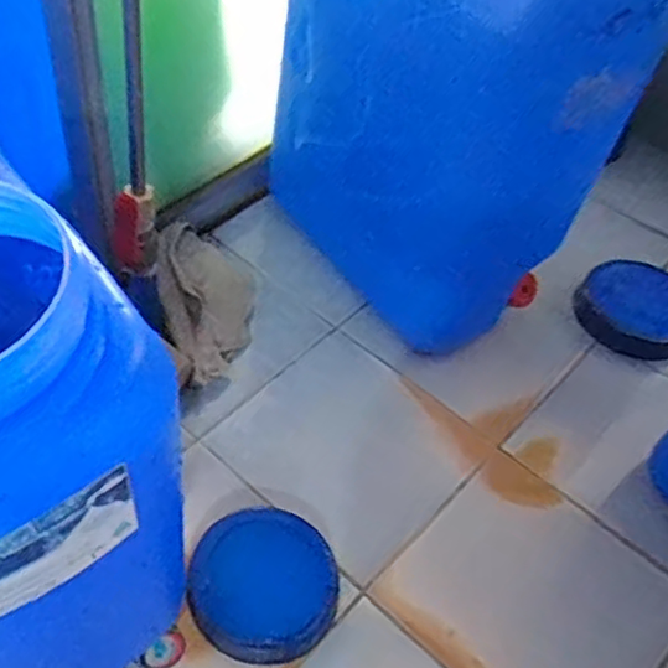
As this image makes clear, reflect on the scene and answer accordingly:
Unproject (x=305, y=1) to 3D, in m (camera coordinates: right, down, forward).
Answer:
(-0.029, -0.299, 0.685)

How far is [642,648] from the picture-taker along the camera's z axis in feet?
2.091

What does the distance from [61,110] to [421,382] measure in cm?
43.1

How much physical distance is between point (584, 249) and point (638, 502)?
295 millimetres

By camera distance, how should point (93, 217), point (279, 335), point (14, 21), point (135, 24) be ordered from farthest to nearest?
1. point (279, 335)
2. point (93, 217)
3. point (14, 21)
4. point (135, 24)

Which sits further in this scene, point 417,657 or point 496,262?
point 496,262

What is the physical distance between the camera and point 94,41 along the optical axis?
22.84 inches

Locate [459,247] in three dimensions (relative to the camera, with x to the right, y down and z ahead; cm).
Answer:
(12.2, -8.8, 79.4)

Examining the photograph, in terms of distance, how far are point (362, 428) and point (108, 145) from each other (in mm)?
371

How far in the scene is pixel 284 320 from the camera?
2.646 ft

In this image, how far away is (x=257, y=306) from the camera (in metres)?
0.806

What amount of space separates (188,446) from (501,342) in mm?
338

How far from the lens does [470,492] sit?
69.3cm

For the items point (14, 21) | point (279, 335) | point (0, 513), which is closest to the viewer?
point (0, 513)

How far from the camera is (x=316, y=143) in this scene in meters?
0.764

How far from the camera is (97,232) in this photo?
69.7cm

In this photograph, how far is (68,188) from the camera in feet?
2.217

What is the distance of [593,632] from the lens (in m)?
0.640

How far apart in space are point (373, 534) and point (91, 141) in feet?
1.496

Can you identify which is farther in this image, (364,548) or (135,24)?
(364,548)

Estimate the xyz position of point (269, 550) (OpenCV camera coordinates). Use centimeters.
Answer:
(-5.4, 17.6, 60.7)

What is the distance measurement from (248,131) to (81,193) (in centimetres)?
66.4
